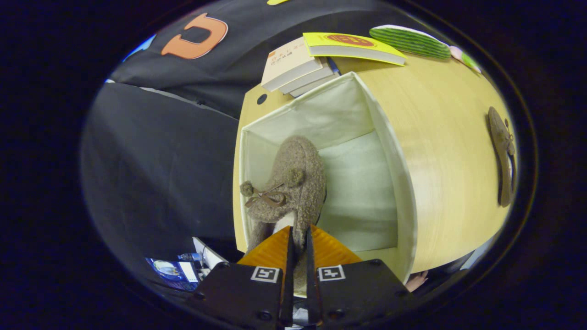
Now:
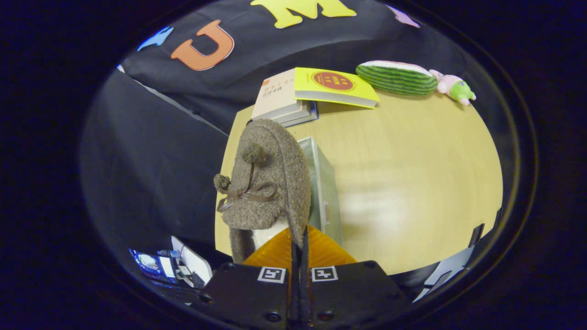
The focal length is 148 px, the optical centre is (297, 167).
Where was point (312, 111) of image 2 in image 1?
[335, 70]
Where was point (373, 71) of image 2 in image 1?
[389, 32]
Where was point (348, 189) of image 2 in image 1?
[405, 157]
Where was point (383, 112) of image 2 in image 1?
[415, 70]
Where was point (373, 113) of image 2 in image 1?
[405, 71]
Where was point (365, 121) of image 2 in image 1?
[400, 78]
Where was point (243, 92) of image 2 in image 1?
[248, 70]
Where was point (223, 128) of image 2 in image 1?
[232, 113]
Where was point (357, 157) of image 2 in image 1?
[405, 117]
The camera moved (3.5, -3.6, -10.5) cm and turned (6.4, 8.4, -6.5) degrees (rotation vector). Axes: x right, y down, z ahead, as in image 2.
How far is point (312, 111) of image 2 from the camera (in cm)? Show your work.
Match in image 1: (335, 70)
Lens distortion: too large to triangulate
Depth by eye ≈ 44.8 cm
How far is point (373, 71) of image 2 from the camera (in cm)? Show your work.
Match in image 1: (389, 32)
Lens distortion: too large to triangulate
Depth by eye ≈ 32.1 cm
